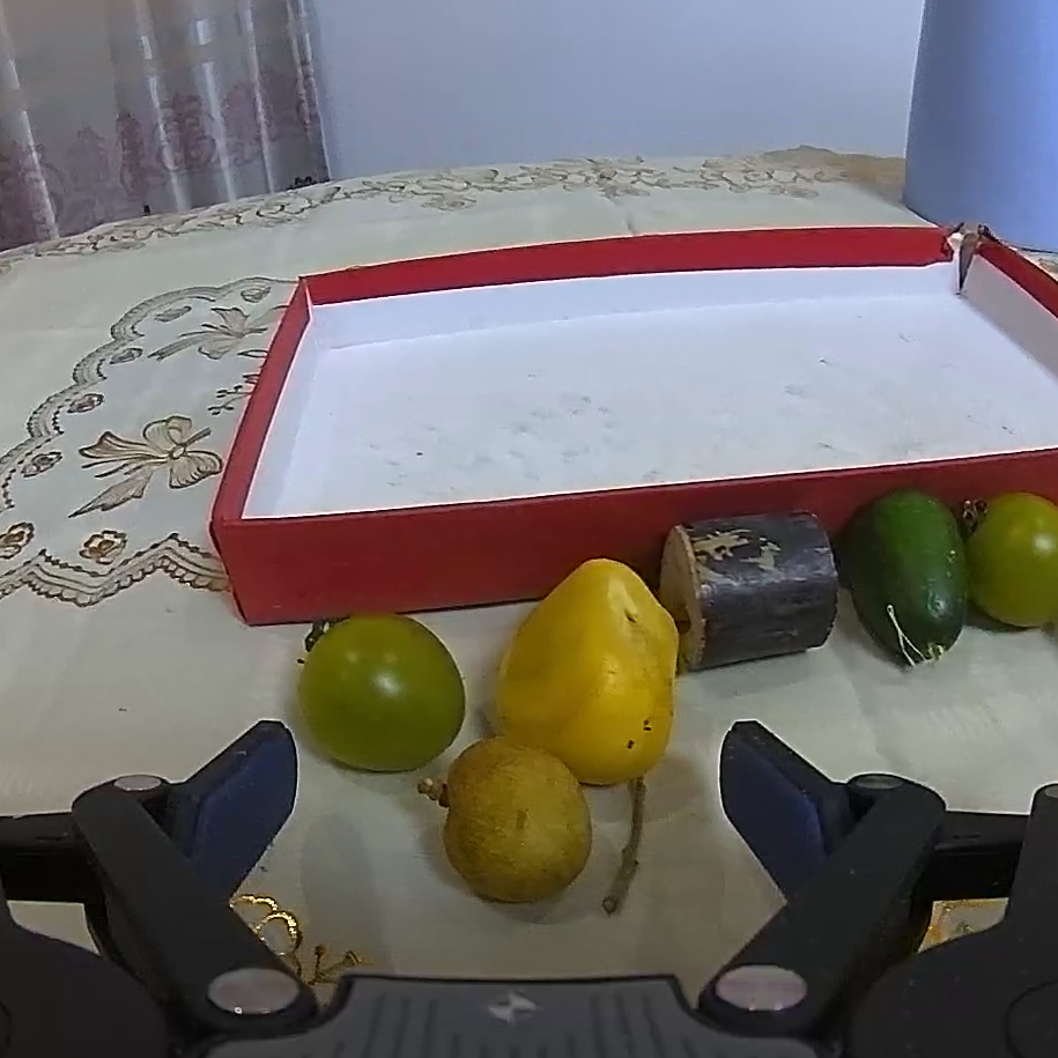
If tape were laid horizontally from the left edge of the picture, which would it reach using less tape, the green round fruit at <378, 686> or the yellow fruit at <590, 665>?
the green round fruit
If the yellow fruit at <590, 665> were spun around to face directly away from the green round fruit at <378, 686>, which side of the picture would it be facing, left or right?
right
